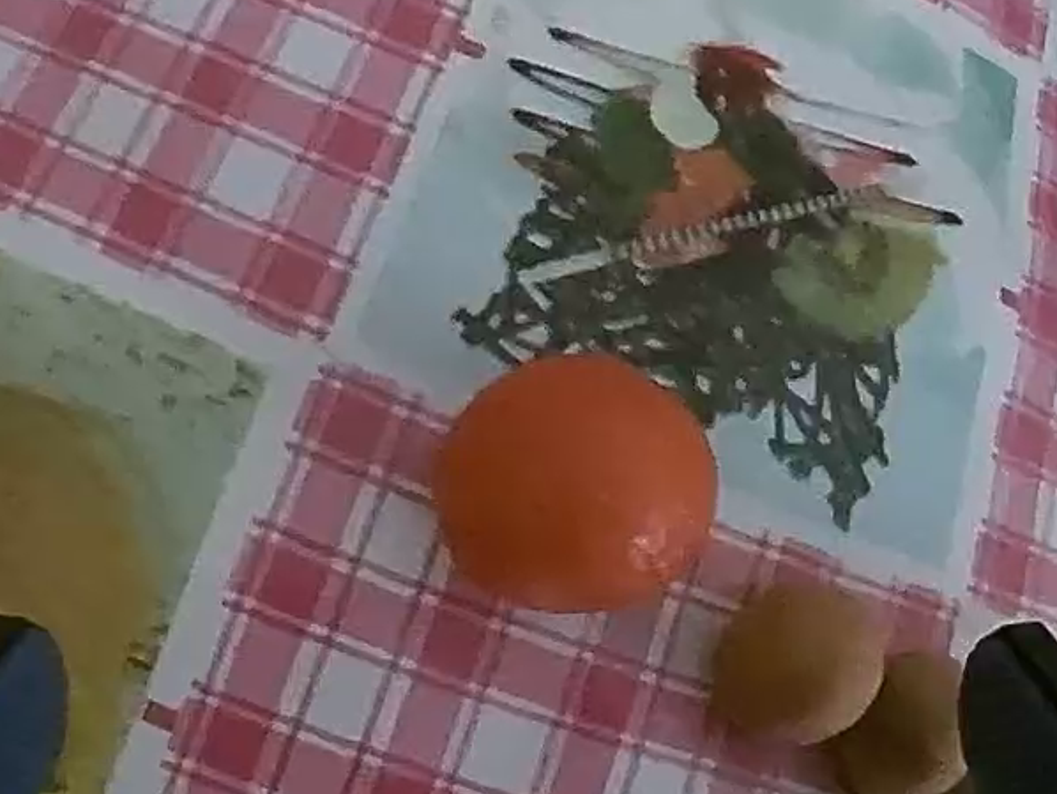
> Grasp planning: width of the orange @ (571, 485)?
That'd be about 3.8 centimetres.
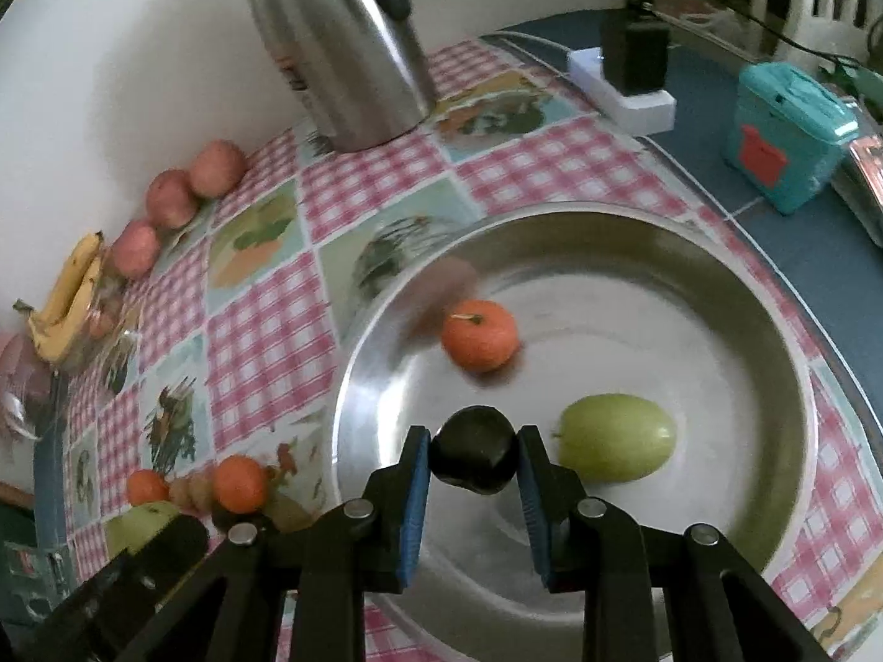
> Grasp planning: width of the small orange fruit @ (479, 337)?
That'd be about 3.7 centimetres.
